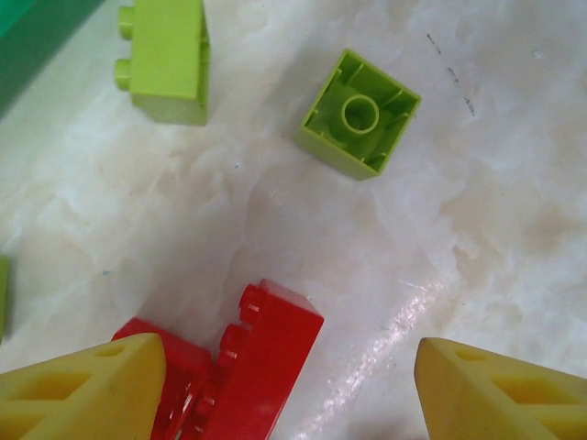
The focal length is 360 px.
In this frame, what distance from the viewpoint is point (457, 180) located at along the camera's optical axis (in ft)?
0.494

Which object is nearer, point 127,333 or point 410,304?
point 127,333

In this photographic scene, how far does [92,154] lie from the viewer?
131 millimetres

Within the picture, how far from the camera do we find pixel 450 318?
15.0 cm

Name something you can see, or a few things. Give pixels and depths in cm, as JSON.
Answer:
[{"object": "red bricks", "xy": [266, 354], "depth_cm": 10.9}]

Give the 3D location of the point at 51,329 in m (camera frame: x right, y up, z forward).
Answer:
(-0.085, -0.039, 0.129)

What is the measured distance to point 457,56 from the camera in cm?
15.0

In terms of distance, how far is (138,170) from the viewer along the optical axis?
0.437 feet

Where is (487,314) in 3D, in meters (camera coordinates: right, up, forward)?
(0.085, -0.039, 0.153)

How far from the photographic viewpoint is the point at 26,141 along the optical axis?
0.128 meters

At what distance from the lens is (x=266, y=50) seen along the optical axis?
139 millimetres

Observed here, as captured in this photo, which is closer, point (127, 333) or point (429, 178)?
point (127, 333)

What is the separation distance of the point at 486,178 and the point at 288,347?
110 mm

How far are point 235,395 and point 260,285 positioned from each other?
0.129ft

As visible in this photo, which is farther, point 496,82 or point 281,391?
point 496,82

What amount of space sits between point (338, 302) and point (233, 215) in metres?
0.054

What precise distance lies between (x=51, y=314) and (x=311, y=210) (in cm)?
10.3

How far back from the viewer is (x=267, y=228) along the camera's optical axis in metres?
0.140
